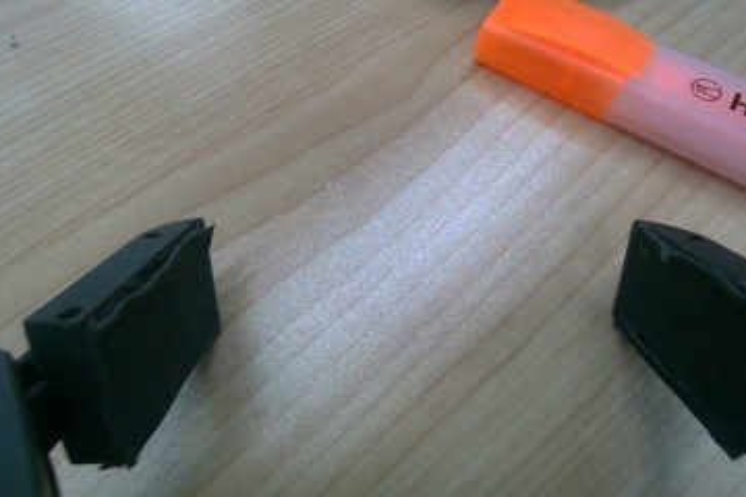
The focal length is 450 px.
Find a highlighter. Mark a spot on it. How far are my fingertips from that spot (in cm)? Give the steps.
Where the fingertips would meet: pixel (427, 256), depth ≈ 11.2 cm
Highlighter: pixel (734, 125), depth ≈ 10.5 cm
Ahead = object depth − fingertip depth = 10.5 − 11.2 = -0.7 cm
Right of the fingertips ≈ 7.1 cm
Down from the fingertips ≈ -3.1 cm
Distance = √(ahead² + right² + down²) = √((-0.7)² + 7.1² + (-3.1)²) = 7.8 cm
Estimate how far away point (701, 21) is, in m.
0.137
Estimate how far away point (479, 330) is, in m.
0.097
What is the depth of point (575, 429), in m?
0.089
